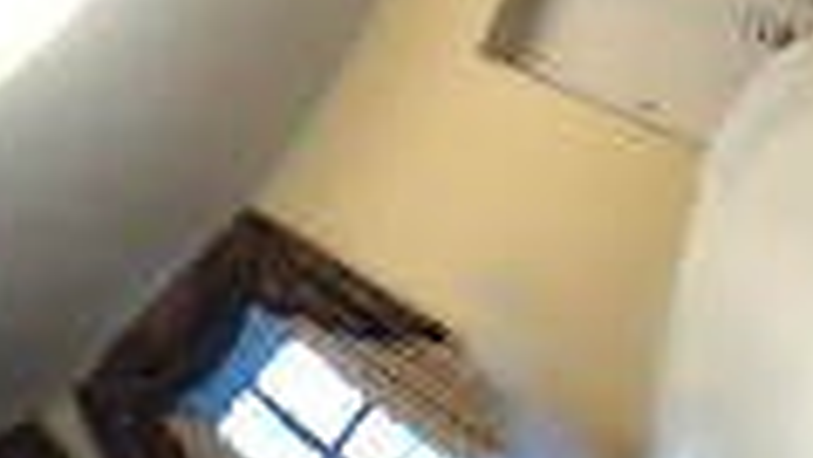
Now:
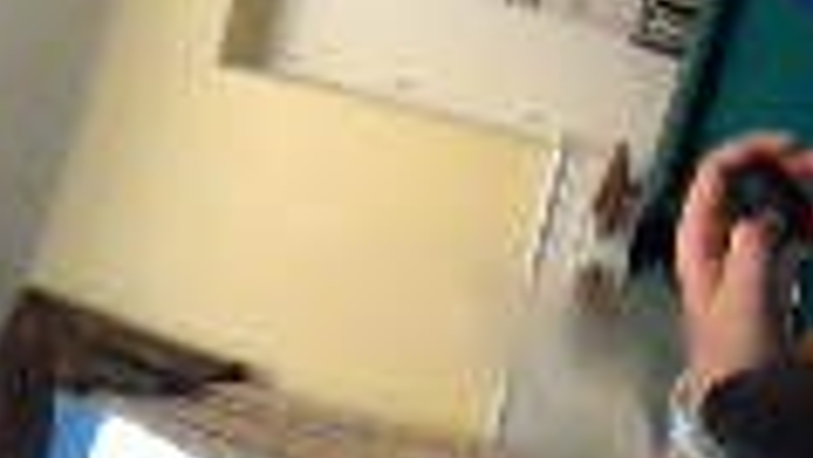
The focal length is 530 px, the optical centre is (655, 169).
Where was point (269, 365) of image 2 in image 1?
[464, 334]
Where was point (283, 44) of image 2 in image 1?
[541, 47]
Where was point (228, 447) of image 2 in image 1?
[405, 400]
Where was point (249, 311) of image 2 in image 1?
[457, 279]
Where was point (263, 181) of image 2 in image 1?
[499, 166]
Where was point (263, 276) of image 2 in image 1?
[479, 252]
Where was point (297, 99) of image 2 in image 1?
[544, 99]
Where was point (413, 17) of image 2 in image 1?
[665, 42]
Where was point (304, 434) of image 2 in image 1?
[479, 405]
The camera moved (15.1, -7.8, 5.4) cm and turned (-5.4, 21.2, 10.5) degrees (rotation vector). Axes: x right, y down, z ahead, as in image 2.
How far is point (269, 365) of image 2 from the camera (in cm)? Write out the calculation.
Same point in image 1: (464, 334)
Lens distortion: too large to triangulate
Estimated depth ~ 220.3 cm
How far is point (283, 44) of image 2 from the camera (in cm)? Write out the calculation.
Same point in image 1: (541, 47)
Lens distortion: too large to triangulate
Estimated depth ~ 261.7 cm
